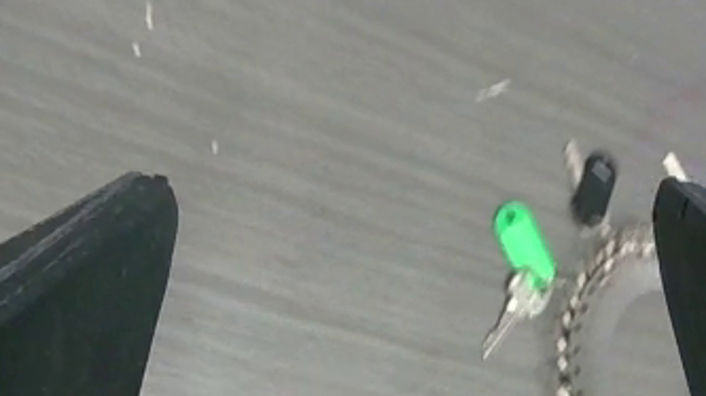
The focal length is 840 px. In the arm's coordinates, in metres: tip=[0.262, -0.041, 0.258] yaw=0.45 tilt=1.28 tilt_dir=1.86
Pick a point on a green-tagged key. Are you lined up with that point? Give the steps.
Green-tagged key: pixel (526, 250)
Going straight down, the gripper lands at: (137, 315)
Error right in the picture ≈ 0.195 m
Error up in the picture ≈ 0.042 m
Picture right, in the arm's axes = (cos(yaw), sin(yaw)) = (cos(0.45), sin(0.45)) = (0.900, 0.435)
Picture up, in the arm's axes = (-sin(yaw), cos(yaw)) = (-0.435, 0.900)
Move = error right · picture right + error up · picture up = 0.195 · (0.900, 0.435) + 0.042 · (-0.435, 0.900) = (0.157, 0.123) m
Goal = tip + move = (0.262, -0.041) + (0.157, 0.123) = (0.419, 0.082) m
Distance to move = √(0.157² + 0.123²) = 0.199 m
Lined up (within 0.02 m)? 0.199 ≥ 0.02, so no
